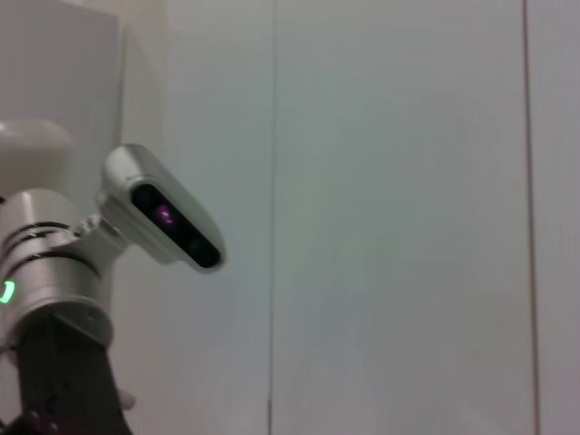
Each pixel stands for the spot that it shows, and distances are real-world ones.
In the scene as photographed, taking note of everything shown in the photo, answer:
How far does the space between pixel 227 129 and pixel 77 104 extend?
574 mm

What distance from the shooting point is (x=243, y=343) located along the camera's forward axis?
772 mm

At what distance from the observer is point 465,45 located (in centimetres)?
50.0

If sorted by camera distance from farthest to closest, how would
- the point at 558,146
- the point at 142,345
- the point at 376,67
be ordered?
the point at 142,345, the point at 376,67, the point at 558,146

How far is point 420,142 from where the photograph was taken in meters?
0.539

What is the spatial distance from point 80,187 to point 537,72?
1068mm

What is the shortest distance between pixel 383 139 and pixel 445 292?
174mm

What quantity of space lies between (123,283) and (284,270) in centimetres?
56.4

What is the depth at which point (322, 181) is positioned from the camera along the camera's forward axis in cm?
65.7

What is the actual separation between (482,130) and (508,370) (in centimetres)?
20.4

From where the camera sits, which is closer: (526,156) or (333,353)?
(526,156)

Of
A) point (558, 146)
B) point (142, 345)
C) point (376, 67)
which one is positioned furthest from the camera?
point (142, 345)

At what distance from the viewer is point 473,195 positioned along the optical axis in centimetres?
48.8

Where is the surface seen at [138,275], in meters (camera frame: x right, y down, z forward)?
(-0.311, 0.112, 1.084)

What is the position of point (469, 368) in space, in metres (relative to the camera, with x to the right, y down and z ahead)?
(0.151, 0.130, 0.480)

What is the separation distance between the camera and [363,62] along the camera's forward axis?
60.7cm

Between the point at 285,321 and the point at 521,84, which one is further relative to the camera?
the point at 285,321

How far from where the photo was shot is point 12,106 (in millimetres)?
1201

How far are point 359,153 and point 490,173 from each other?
6.59 inches

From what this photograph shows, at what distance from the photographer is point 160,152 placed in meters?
1.037

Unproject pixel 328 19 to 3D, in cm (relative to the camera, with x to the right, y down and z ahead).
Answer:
(3.8, -23.8, 65.7)

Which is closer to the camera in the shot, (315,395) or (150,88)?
(315,395)

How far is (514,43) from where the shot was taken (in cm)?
46.1
